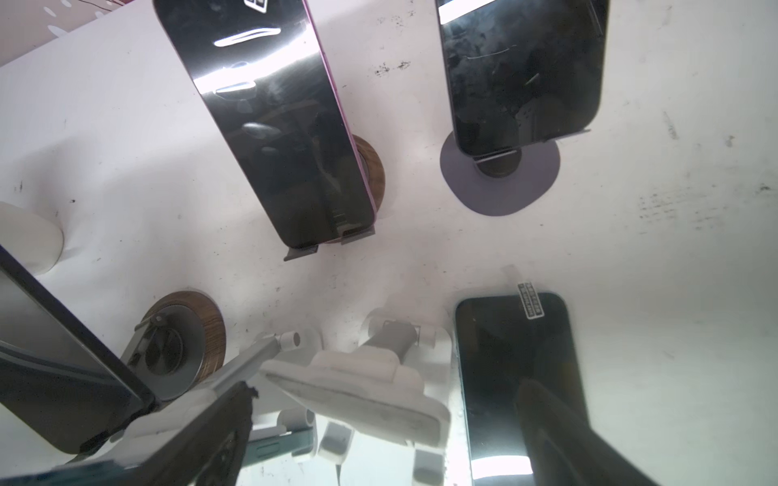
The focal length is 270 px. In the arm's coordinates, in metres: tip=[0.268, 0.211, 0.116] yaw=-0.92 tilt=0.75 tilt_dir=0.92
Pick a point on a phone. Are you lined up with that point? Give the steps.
Phone: pixel (247, 44)
Where the gripper would land if lowered straight down: (384, 394)
Gap right in the picture ≈ -0.069 m
Gap up in the picture ≈ 0.149 m
Picture right, in the arm's axes = (cos(yaw), sin(yaw)) = (cos(-0.92), sin(-0.92)) = (0.606, -0.796)
Picture up, in the arm's axes = (-sin(yaw), cos(yaw)) = (0.796, 0.606)
Move = gap right × picture right + gap up × picture up = -0.069 × (0.606, -0.796) + 0.149 × (0.796, 0.606) = (0.077, 0.145) m
Goal = tip + move = (0.268, 0.211) + (0.077, 0.145) = (0.345, 0.356) m
Distance to move = √(0.077² + 0.145²) = 0.164 m
Lined up (within 0.02 m)? 0.164 ≥ 0.02, so no
